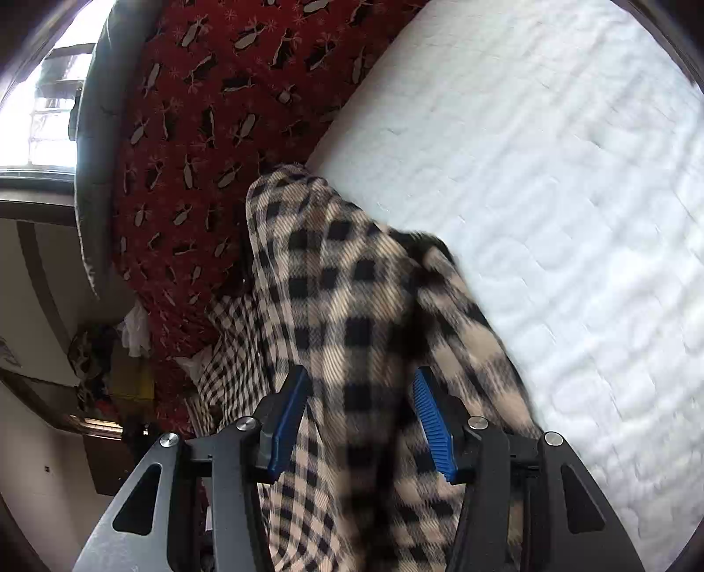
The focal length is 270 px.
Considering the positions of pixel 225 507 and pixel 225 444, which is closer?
pixel 225 507

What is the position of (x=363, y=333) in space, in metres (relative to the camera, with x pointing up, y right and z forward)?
(-0.014, 0.004, 0.100)

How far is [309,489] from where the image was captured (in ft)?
0.468

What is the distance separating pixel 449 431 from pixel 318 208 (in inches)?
5.18

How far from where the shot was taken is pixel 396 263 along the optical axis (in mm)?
103

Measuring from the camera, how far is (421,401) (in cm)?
9.4

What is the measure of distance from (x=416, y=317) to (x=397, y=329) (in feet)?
0.034

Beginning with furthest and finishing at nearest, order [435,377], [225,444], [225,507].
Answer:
[435,377] > [225,444] > [225,507]

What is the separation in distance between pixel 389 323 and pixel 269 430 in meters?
0.056

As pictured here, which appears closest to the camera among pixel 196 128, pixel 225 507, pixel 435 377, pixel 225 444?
pixel 225 507

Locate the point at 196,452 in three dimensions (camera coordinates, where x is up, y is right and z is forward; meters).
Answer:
(-0.046, -0.046, 0.061)

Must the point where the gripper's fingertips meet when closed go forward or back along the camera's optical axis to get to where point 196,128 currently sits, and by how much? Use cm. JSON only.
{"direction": "forward", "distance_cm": 12.1}

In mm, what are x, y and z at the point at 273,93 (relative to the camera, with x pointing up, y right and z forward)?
(243, -96, 247)

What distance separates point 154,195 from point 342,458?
1.362 ft

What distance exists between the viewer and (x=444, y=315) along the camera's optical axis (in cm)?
9.5

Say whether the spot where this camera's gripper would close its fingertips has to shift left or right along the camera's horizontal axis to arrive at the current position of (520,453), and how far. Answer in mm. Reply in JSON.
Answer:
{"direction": "right", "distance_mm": 47}

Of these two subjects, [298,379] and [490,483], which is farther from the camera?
[298,379]

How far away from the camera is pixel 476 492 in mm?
44

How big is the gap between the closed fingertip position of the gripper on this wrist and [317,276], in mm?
50

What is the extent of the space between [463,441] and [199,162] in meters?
0.396

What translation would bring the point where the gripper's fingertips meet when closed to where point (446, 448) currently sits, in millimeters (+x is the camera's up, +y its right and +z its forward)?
(-7, 25, -64)

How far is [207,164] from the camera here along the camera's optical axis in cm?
29.6

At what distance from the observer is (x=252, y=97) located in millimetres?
242

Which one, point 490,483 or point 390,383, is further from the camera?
point 390,383

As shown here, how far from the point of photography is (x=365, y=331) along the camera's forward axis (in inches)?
3.94

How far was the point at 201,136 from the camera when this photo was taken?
0.262m

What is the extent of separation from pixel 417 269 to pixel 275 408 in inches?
2.90
